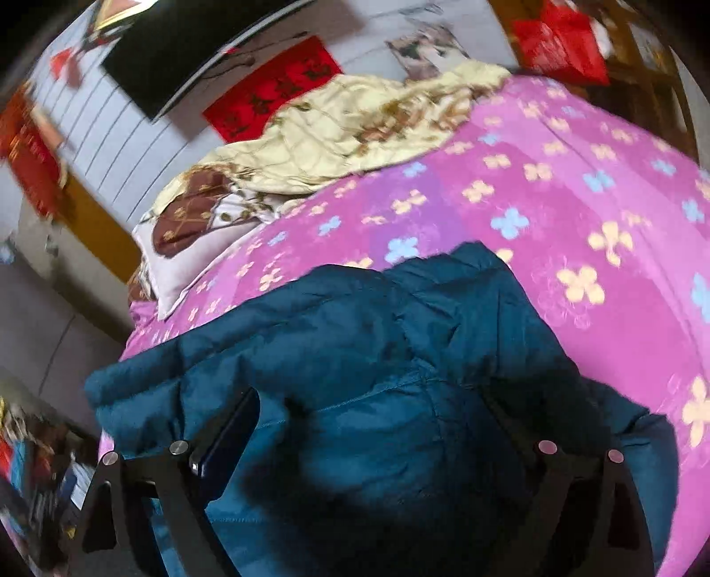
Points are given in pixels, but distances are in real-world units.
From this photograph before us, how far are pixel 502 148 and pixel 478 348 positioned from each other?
0.331 m

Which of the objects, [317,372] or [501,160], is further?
[501,160]

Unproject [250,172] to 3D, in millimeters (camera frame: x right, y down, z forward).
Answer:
(-275, -369, 599)

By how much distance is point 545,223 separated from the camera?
196mm

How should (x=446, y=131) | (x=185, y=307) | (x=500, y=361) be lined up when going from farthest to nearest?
(x=185, y=307) → (x=446, y=131) → (x=500, y=361)

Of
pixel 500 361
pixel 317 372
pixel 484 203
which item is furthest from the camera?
pixel 484 203

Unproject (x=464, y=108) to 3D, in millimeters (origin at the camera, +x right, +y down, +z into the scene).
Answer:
(219, -423, 410)

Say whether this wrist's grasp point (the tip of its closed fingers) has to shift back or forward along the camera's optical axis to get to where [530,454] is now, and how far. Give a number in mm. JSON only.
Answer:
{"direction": "back", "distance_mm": 68}

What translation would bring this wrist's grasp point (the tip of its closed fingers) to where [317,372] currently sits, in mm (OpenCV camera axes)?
(-25, -3, 30)

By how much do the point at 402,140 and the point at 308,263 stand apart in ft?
1.108

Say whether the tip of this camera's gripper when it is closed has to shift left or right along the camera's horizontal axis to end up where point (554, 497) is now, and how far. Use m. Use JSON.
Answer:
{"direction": "right", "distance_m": 0.046}

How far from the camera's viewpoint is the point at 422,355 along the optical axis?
0.502 feet

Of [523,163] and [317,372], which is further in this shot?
[523,163]

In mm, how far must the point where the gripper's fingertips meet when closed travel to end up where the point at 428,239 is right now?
191

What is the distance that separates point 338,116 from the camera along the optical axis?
624 mm

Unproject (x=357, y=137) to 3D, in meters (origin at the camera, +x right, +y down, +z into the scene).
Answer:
(0.002, -0.477, 0.624)

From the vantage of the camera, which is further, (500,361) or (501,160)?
(501,160)

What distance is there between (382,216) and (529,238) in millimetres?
190

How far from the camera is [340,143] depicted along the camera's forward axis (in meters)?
0.632

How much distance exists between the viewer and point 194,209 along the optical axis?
1.857 feet

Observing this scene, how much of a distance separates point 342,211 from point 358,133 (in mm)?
393

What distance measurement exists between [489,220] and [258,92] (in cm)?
93.0

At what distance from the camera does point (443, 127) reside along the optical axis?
1.397ft

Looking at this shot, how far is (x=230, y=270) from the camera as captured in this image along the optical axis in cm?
52.1

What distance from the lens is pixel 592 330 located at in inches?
5.15

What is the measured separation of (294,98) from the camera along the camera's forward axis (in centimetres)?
70.8

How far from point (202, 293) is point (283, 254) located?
0.868 feet
